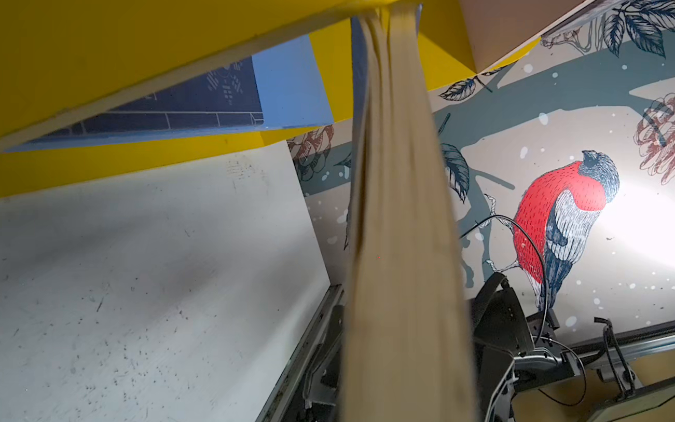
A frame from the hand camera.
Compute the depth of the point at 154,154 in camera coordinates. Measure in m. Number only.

0.388

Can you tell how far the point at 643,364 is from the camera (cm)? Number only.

77.3

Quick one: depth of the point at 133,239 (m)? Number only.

0.356

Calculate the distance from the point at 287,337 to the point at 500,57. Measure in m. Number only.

0.485

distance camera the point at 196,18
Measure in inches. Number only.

4.0

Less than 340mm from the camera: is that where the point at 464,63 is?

no

